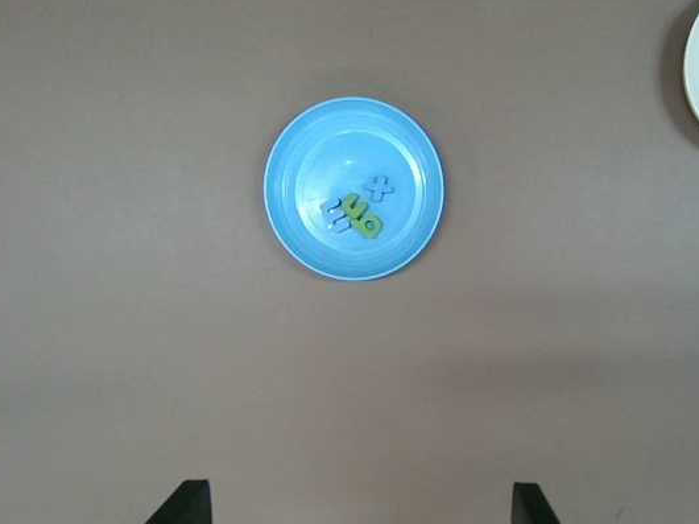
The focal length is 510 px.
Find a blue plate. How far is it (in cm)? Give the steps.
Position in the image: (355, 184)
Endpoints: (353, 98), (353, 279)
Span in the image = 279 − 98 = 181 px
Physical span ≈ 19.8 cm
Depth = focal length × physical span ÷ span in the image = 510 × 19.8 ÷ 181 = 55.8 cm
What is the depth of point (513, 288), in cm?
61.1
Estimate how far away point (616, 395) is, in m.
0.632
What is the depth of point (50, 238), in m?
0.585
